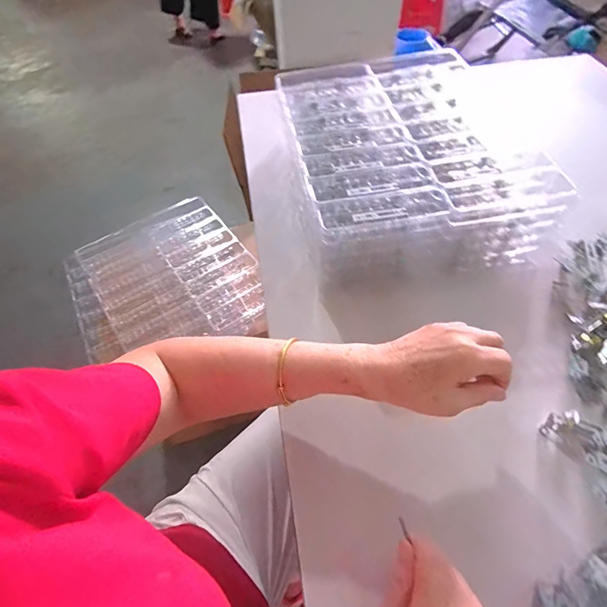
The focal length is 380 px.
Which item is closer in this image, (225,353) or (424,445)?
(225,353)

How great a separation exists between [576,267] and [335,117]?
1.485 feet

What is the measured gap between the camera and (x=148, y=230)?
1.007 metres

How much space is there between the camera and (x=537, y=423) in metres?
0.441

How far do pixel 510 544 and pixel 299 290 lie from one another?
38.8 centimetres

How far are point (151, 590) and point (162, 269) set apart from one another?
2.532 feet

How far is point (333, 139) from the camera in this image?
61.0cm

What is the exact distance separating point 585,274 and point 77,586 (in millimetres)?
666

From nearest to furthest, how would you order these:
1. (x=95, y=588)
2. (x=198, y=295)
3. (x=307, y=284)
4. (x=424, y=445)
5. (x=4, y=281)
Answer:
1. (x=95, y=588)
2. (x=424, y=445)
3. (x=307, y=284)
4. (x=198, y=295)
5. (x=4, y=281)

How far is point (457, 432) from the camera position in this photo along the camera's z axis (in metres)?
0.436

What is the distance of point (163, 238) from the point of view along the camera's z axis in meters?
1.016

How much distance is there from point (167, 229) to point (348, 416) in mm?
773

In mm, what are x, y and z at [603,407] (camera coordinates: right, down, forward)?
(356, 123, 455)

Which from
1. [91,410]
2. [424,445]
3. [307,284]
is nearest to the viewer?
[91,410]

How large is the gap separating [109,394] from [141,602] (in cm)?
13.9

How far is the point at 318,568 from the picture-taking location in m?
0.387

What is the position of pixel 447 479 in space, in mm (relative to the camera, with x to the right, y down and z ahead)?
(158, 193, 419)

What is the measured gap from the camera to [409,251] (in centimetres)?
52.6

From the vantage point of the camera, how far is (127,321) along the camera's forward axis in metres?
0.837

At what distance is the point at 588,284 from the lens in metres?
0.548

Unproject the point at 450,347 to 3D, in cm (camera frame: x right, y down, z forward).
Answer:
(12.8, 3.8, 33.4)

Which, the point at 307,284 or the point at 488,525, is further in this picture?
the point at 307,284

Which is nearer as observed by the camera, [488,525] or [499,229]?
[488,525]
